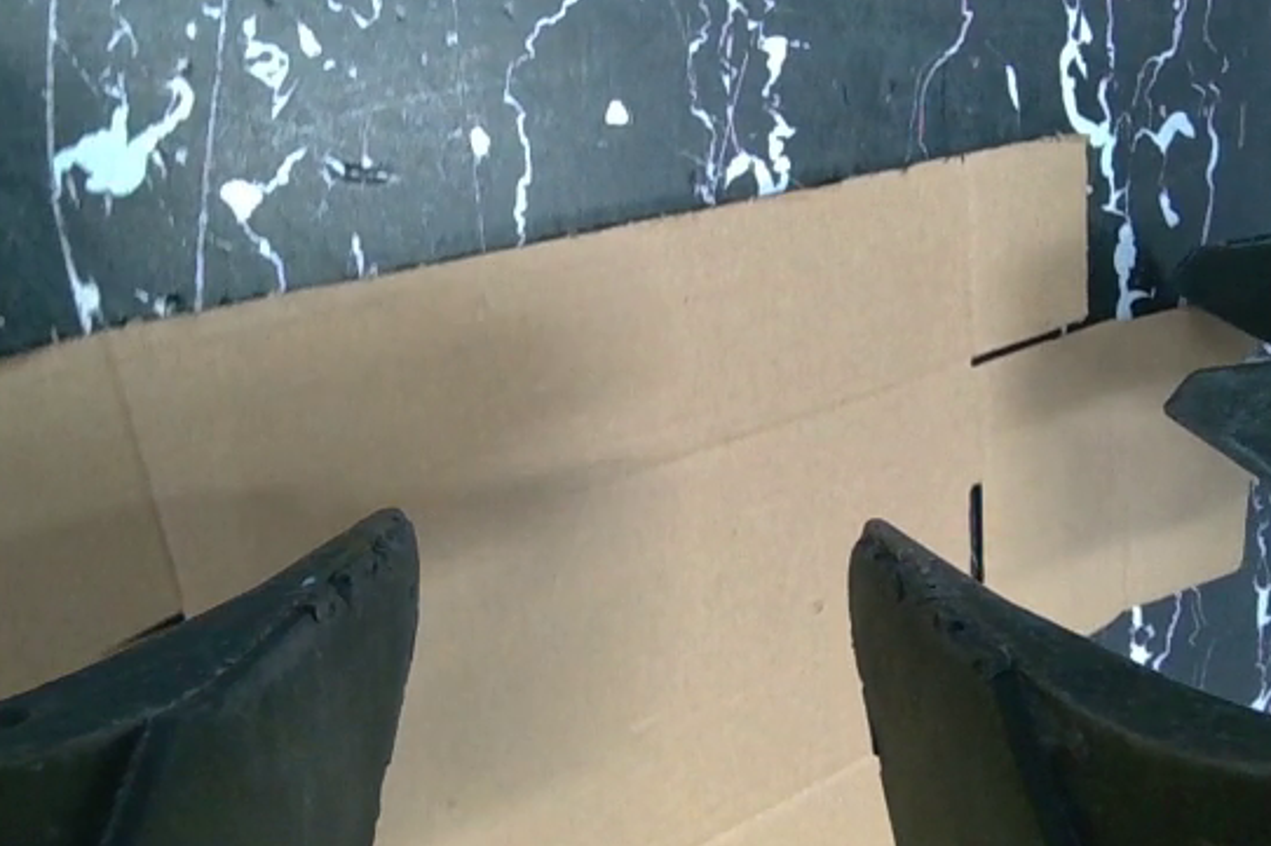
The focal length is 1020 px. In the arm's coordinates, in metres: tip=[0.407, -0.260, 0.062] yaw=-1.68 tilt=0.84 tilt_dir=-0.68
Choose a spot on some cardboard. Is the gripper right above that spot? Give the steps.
Cardboard: pixel (639, 404)
Going straight down, the gripper lands at: (511, 471)
Offset right in the image ≈ 0.026 m
Offset up in the image ≈ 0.010 m
Image right, in the arm's axes = (cos(yaw), sin(yaw)) = (cos(-1.68), sin(-1.68)) = (-0.109, -0.994)
Image up, in the arm's axes = (-sin(yaw), cos(yaw)) = (0.994, -0.109)
Move = offset right · image right + offset up · image up = 0.026 · (-0.109, -0.994) + 0.010 · (0.994, -0.109) = (0.007, -0.027) m
New position = tip + move = (0.407, -0.260) + (0.007, -0.027) = (0.414, -0.287) m
Distance to move = √(0.007² + (-0.027)²) = 0.028 m
Lined up (within 0.02 m)? 0.028 ≥ 0.02, so no
